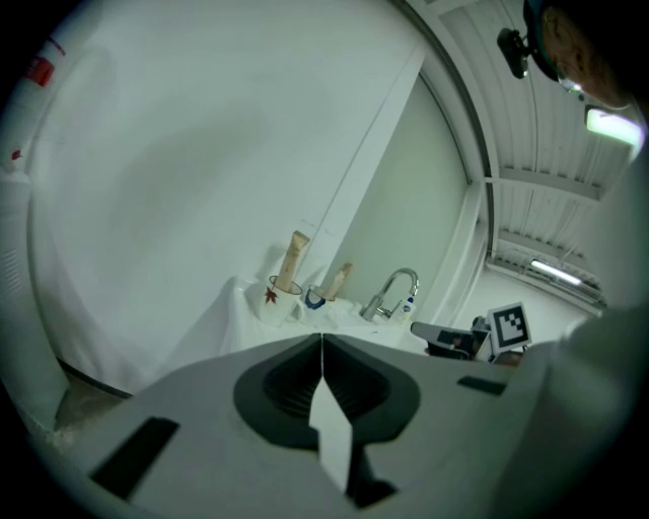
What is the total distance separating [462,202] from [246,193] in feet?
7.225

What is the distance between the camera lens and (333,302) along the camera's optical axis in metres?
0.377

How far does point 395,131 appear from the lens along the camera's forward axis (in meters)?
0.623

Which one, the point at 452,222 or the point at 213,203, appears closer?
the point at 213,203

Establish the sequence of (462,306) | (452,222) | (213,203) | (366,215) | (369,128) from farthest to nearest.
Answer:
(462,306)
(452,222)
(366,215)
(369,128)
(213,203)

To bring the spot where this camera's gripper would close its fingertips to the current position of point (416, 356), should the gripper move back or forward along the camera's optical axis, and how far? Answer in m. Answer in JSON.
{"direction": "back", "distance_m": 0.041}

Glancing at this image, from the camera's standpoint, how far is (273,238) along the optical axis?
374 mm

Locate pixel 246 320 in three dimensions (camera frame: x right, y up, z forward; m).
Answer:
(-0.144, -0.116, 0.257)

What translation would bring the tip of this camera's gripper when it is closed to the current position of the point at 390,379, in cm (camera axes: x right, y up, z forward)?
(2.0, 0.2, -5.8)

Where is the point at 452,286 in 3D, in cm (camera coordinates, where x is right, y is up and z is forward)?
(144.5, -31.2, 141.3)

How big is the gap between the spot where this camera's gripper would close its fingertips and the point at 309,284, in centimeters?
36.1

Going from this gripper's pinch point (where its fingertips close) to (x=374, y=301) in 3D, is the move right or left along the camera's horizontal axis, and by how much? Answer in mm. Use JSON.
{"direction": "right", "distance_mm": 194}

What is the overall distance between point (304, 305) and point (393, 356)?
31.7cm

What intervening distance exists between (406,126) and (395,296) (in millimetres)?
1122

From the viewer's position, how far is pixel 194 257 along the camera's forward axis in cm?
29.2

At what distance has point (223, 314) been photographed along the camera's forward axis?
0.359 m

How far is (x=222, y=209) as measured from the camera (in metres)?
0.297

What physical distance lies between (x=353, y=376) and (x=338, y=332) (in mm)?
386

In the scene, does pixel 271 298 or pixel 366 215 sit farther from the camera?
pixel 366 215

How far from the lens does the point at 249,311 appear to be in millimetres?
299

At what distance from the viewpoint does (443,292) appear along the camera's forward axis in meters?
1.405

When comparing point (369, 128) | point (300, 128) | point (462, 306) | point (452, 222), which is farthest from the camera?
point (462, 306)

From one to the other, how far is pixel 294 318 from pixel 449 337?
0.336 m

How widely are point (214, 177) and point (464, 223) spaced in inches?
86.70

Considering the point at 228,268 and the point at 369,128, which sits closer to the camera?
the point at 228,268

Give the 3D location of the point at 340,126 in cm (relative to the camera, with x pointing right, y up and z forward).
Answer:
(4.6, 38.1, 35.7)

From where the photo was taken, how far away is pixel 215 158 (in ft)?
0.836
